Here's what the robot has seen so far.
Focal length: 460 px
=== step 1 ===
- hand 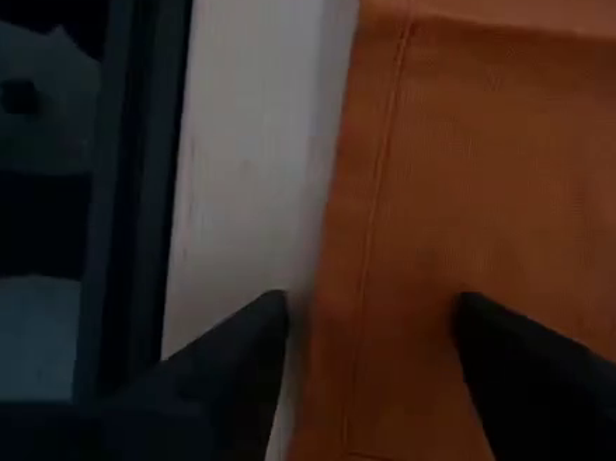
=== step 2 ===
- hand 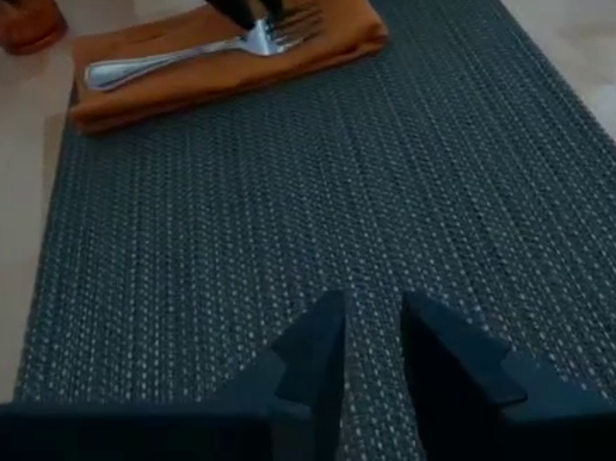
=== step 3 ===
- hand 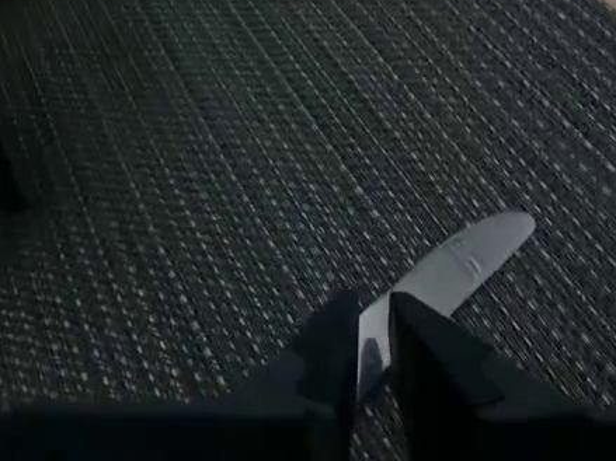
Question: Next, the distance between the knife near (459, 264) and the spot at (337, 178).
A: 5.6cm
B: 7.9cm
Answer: A

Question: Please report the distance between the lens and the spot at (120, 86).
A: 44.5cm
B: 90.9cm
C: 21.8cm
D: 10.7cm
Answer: C

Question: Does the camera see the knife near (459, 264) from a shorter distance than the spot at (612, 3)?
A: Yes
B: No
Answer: A

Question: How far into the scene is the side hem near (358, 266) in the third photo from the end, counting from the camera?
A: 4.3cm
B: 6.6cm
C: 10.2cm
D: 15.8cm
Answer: C

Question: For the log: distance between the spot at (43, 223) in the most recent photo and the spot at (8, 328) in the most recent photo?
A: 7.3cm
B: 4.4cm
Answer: B

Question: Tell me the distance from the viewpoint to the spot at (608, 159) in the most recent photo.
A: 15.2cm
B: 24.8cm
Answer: A

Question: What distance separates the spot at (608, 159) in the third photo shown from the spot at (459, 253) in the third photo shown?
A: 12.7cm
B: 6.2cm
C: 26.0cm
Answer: B

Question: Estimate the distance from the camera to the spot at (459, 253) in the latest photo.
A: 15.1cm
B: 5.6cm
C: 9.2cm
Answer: A

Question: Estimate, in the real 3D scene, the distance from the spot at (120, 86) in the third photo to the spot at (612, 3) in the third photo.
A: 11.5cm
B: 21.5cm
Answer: B

